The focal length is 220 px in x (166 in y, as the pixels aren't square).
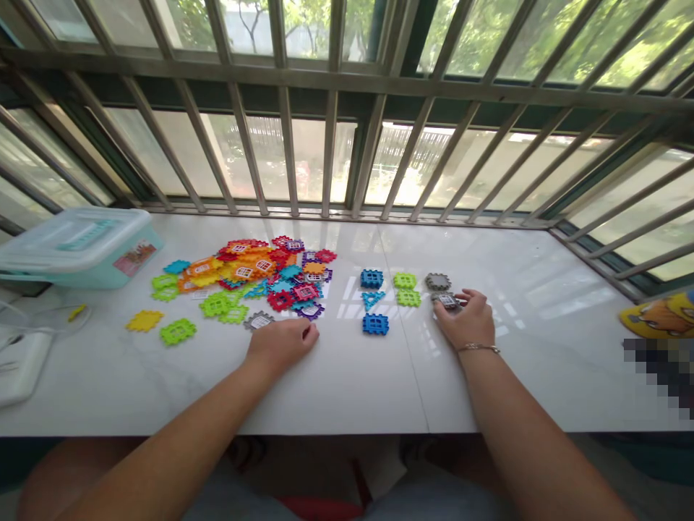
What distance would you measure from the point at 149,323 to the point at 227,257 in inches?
9.32

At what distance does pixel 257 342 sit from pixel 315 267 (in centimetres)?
25.3

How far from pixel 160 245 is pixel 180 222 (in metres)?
0.19

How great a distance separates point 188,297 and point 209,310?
78 mm

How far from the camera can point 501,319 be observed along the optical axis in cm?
104.8

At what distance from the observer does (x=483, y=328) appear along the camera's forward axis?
425 millimetres

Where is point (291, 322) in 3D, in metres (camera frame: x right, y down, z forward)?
(-0.101, 0.149, 0.400)

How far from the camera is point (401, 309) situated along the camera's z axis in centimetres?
50.9

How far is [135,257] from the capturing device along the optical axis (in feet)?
1.62

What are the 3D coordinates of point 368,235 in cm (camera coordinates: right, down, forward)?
(8.1, -12.7, 89.4)

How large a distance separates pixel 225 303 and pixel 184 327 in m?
0.09

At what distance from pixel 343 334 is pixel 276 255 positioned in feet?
1.00

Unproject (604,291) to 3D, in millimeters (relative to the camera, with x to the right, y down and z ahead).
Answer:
(735, 119, 683)

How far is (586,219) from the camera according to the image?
0.82 m

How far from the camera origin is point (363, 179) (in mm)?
629

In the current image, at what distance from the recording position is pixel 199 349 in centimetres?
39.4

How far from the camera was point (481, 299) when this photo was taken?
457 millimetres

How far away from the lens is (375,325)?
1.508ft
